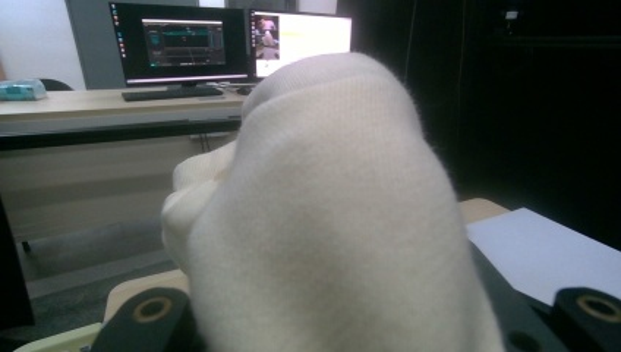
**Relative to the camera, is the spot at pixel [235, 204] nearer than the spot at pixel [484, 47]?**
Yep

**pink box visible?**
Nope

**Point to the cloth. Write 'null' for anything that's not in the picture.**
[330, 220]

